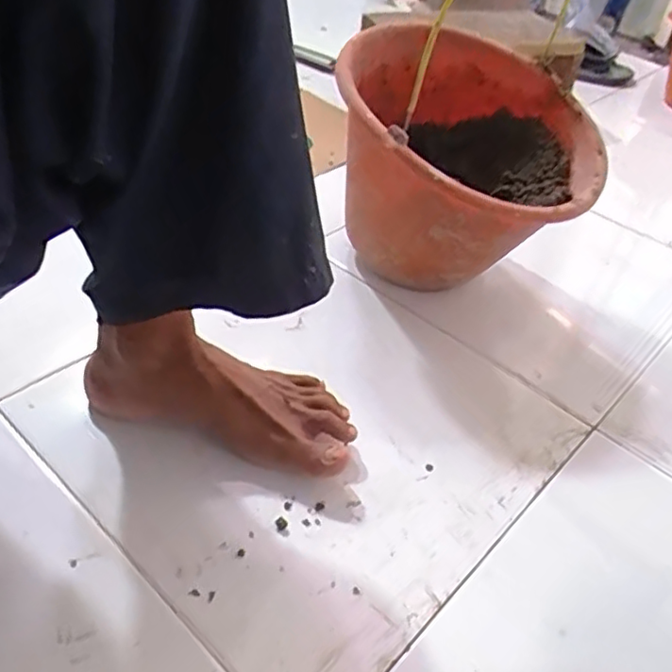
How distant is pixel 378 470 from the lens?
57.9 cm

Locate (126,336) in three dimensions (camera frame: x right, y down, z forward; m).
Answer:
(-0.171, 0.000, 0.530)

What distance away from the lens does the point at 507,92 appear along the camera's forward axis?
2.621 feet

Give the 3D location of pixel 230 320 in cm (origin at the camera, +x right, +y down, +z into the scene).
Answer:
(-11.4, -1.7, 70.7)

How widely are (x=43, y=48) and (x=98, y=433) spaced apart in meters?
0.363

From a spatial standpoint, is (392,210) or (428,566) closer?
(428,566)

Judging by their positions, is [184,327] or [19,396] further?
[19,396]

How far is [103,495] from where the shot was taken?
53.3 centimetres

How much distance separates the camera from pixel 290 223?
0.410 meters

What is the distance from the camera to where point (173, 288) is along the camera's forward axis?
1.554 feet

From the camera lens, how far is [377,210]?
2.245ft

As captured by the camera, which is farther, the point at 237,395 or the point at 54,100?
the point at 237,395

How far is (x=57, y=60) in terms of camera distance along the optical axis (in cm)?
30.0

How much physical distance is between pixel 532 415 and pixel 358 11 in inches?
66.97

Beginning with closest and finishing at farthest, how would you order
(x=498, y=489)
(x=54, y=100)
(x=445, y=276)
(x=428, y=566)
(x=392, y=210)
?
(x=54, y=100) < (x=428, y=566) < (x=498, y=489) < (x=392, y=210) < (x=445, y=276)

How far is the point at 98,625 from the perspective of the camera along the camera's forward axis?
1.491 ft

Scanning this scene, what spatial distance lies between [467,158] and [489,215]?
0.599 ft

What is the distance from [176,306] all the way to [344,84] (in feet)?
1.090

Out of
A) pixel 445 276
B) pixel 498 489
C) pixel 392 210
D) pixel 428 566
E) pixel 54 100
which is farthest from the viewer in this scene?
pixel 445 276

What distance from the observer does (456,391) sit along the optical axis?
66.7 cm

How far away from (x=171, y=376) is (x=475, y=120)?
47.2cm

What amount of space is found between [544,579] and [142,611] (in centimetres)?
30.8

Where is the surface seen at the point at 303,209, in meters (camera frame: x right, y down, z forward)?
(-0.021, -0.082, 0.418)
